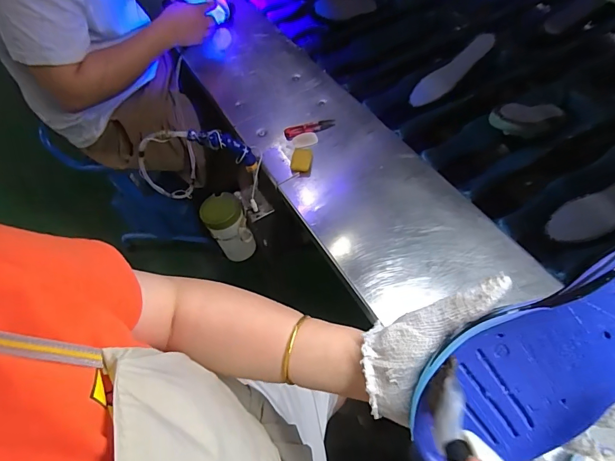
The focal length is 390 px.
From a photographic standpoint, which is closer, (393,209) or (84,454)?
(84,454)

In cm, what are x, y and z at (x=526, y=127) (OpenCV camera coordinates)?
(38.5, -18.1, 68.8)

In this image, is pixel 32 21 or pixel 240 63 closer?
pixel 32 21

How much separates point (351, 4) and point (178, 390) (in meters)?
1.057

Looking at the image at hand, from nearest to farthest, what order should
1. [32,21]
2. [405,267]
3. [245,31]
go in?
[405,267]
[32,21]
[245,31]

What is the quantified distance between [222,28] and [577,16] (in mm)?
830

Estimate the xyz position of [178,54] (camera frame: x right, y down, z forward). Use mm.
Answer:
(-317, -431, 957)

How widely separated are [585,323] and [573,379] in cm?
3.9

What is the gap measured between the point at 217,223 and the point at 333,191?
0.733ft

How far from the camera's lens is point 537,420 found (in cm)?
26.5

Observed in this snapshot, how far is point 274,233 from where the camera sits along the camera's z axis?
773 millimetres

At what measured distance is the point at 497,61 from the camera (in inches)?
35.19

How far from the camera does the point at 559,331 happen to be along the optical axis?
0.827 feet

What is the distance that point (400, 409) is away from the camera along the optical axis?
29.7cm

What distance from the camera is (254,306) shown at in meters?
0.357

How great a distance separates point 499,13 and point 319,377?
1107 millimetres

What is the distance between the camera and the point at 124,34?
89.3cm

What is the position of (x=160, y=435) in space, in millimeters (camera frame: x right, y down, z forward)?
(-73, 102, 194)

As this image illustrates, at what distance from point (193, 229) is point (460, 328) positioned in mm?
1184

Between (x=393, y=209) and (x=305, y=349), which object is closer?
(x=305, y=349)

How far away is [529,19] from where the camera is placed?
955 millimetres

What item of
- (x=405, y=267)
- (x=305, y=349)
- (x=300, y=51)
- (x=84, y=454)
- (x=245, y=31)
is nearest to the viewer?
(x=84, y=454)

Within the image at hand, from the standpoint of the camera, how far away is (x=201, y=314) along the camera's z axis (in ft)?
1.127
